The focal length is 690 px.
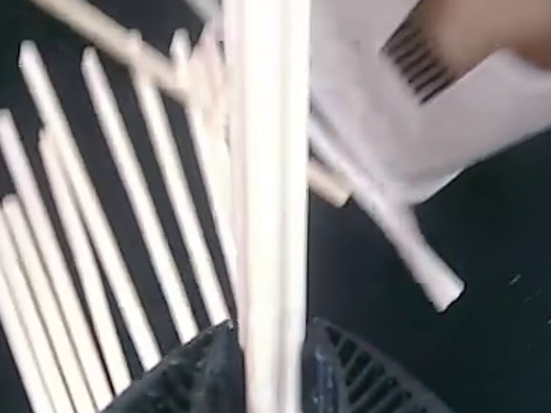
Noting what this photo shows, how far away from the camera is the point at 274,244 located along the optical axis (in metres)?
0.126

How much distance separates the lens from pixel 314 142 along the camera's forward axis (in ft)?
0.837

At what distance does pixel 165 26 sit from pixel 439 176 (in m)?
0.114

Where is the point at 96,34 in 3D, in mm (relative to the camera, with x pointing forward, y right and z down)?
(249, -62, -59)

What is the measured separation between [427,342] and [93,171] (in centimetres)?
13.5

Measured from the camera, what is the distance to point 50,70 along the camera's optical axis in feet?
0.800

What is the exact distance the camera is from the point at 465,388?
0.251m

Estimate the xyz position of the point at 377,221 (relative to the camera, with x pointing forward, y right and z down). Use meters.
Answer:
(0.255, 0.038, 0.006)

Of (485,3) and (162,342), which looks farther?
(162,342)

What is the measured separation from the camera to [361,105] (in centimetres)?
25.7

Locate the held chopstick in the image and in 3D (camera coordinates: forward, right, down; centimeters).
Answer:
(265,198), at (12.4, -0.2, -0.1)

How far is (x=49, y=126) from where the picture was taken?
241mm

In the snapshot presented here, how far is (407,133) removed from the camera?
253 millimetres

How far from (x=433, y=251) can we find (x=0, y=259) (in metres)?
0.152

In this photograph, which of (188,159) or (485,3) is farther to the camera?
(188,159)

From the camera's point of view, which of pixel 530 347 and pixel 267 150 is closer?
pixel 267 150

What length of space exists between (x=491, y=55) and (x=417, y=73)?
0.036 metres

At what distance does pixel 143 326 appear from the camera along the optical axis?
23.5cm
